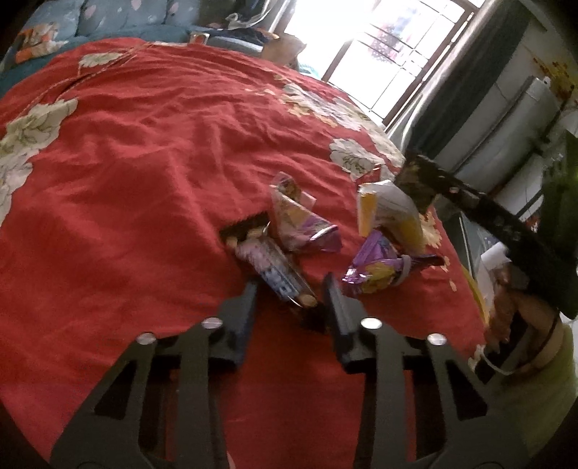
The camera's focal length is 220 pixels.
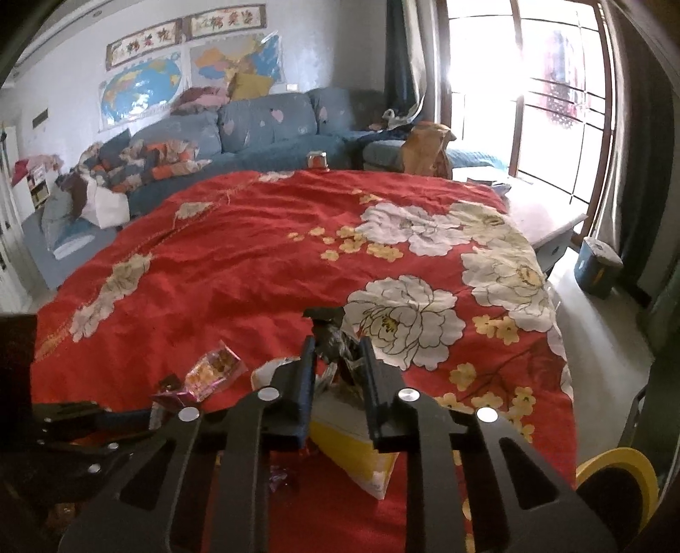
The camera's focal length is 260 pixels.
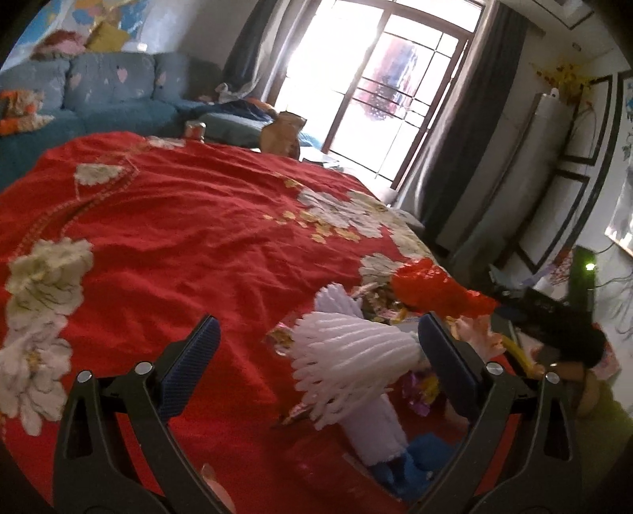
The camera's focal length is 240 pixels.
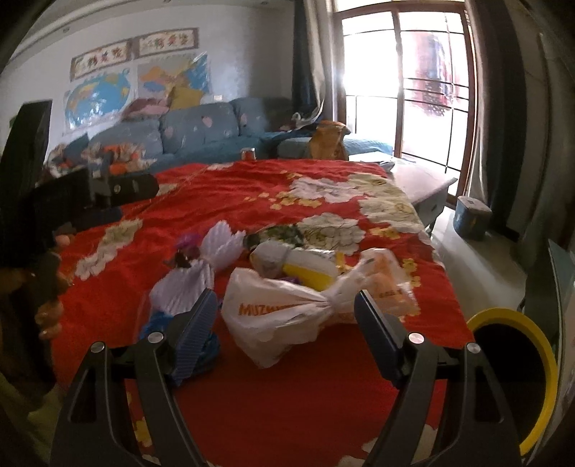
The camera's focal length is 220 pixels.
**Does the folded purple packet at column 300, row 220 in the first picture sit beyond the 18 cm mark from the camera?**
No

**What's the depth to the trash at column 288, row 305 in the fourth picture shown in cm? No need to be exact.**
16 cm

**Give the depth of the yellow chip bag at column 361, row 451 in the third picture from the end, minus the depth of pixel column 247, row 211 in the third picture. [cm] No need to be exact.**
-20 cm

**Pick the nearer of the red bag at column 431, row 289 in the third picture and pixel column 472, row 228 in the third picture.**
The red bag at column 431, row 289 in the third picture

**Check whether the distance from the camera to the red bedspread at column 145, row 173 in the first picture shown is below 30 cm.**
Yes

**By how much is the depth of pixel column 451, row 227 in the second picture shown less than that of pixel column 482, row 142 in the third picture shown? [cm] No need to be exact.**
114 cm

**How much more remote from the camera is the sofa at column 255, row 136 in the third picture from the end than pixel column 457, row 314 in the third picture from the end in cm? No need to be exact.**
186 cm

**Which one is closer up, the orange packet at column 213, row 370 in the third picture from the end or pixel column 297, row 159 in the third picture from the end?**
The orange packet at column 213, row 370 in the third picture from the end

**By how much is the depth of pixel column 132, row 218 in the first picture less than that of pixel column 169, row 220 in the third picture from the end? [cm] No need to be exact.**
36 cm

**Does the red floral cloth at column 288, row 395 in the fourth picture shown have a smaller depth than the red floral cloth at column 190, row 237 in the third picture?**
Yes

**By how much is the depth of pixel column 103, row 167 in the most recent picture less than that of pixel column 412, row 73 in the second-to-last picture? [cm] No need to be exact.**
34 cm

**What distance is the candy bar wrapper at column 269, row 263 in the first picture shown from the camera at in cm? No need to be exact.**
12 cm

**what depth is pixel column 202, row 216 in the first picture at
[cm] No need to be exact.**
13 cm

